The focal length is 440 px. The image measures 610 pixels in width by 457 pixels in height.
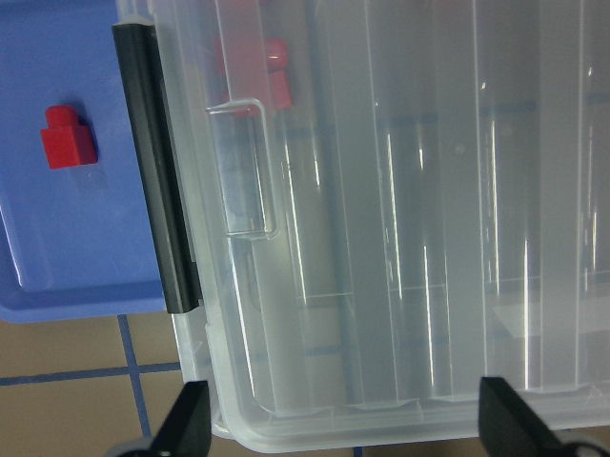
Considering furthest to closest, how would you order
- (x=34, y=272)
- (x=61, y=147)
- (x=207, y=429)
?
(x=34, y=272) > (x=61, y=147) > (x=207, y=429)

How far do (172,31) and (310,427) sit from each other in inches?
10.32

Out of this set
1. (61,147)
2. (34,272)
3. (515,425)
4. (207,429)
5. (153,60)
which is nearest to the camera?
(515,425)

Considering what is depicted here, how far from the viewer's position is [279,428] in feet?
0.96

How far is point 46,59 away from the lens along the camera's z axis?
420 mm

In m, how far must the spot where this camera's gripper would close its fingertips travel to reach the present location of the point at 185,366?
0.17

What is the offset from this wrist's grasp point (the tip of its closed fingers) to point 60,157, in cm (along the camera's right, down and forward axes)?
(-24.5, -12.6, 25.5)

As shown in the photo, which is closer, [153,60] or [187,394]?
[187,394]

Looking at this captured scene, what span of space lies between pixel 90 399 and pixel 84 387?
1.5cm

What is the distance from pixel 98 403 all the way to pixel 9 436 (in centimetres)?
12.1

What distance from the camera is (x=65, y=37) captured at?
0.41m

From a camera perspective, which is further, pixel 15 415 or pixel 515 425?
pixel 15 415

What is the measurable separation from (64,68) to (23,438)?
42.3 cm

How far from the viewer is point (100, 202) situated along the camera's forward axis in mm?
451

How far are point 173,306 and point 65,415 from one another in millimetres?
345

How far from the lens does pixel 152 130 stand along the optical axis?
258mm

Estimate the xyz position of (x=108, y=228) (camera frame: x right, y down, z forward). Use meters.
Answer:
(-0.206, -0.002, 0.456)

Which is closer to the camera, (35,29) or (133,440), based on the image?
(35,29)

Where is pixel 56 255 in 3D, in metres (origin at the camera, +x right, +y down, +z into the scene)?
(-0.263, 0.027, 0.463)

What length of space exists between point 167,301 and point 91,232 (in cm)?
22.8

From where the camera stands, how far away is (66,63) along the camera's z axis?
421mm

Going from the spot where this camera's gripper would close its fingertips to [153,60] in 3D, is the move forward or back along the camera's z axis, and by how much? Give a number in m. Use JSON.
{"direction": "forward", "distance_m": 0.093}

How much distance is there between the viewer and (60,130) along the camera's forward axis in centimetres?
41.0

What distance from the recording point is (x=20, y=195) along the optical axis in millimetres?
449

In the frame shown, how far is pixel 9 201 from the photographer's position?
1.478 ft

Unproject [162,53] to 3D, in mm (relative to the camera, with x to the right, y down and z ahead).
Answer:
(-83, -102, 254)

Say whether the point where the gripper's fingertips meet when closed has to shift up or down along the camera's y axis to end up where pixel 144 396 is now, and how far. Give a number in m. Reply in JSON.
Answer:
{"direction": "down", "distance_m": 0.131}
